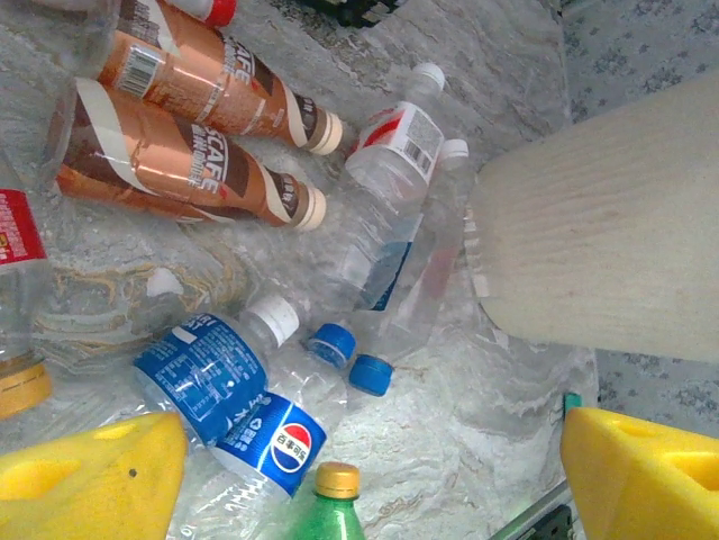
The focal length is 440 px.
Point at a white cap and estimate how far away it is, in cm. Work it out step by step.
Position in the image: (281, 317)
Edges: (261, 298), (291, 334)
Size in the image = √((291 - 261)² + (334 - 298)²) = 47 px
Actual size ≈ 2.9 cm
Distance = focal length · actual size / size in the image = 440 · 2.9 / 47 = 27.1 cm
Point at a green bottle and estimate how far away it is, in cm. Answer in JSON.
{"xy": [330, 520], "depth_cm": 29.0}
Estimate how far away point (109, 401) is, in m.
0.25
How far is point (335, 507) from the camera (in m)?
0.29
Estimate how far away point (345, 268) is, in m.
0.35
